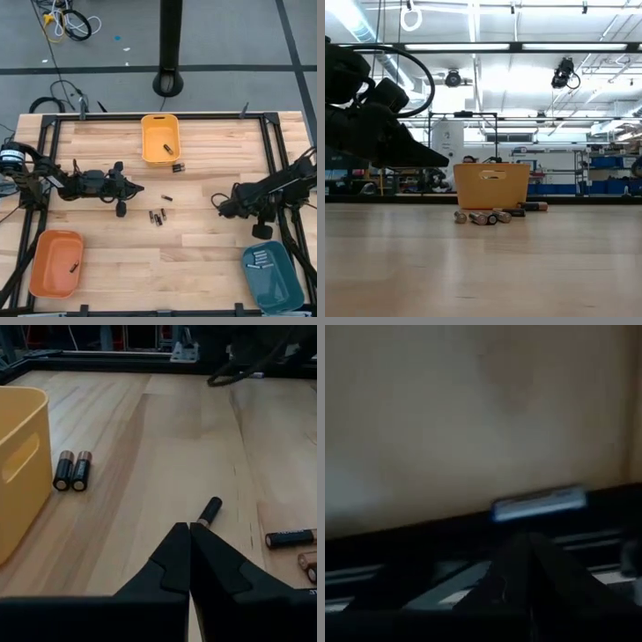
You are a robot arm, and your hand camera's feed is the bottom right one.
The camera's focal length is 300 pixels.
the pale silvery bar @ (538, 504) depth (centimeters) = 13
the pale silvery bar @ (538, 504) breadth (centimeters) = 1
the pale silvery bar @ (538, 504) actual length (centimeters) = 4
